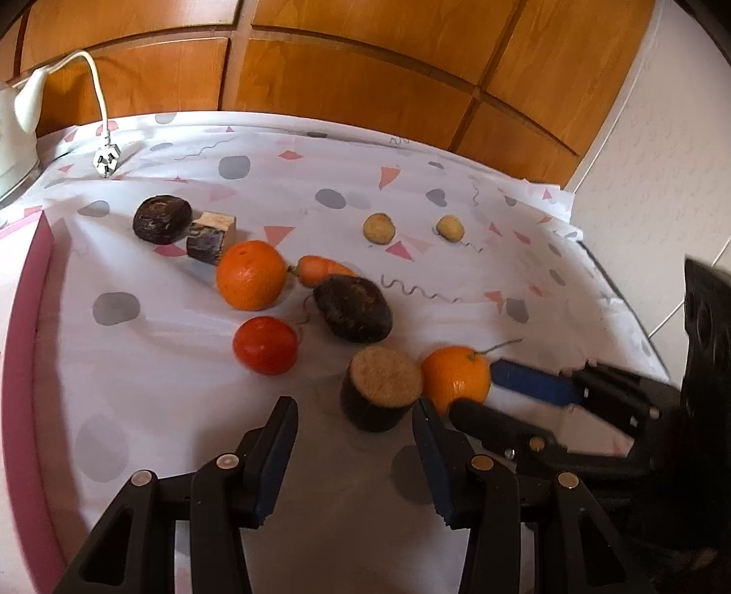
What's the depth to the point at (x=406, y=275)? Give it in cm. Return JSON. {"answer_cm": 23.5}
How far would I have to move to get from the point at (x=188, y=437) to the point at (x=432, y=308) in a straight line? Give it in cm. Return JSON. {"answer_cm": 17.7}
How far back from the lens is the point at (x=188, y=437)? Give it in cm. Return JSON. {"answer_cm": 10.1}
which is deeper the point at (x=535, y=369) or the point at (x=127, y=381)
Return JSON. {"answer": "point at (x=535, y=369)"}
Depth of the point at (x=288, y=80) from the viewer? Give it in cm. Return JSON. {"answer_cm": 33.2}
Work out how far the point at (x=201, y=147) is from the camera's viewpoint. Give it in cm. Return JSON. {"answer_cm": 28.4}
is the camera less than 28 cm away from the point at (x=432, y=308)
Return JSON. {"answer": true}
